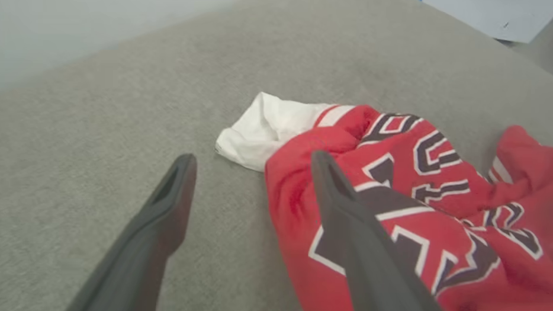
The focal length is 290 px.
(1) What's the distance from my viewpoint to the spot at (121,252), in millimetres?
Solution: 64mm
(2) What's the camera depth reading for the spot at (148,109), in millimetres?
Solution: 241mm
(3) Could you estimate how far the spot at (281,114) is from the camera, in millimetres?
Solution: 228mm
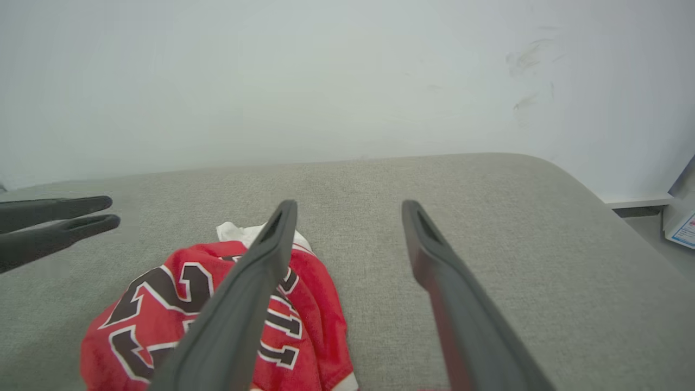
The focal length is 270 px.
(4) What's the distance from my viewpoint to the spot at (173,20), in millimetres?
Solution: 473mm
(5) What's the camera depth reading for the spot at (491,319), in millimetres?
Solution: 64mm
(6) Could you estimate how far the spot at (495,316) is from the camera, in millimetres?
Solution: 64mm
